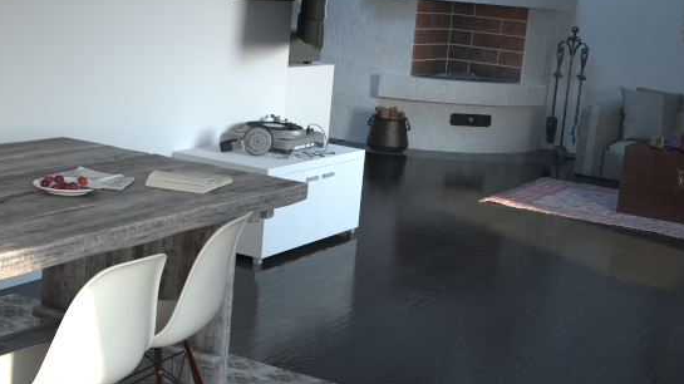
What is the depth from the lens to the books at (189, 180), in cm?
369.3
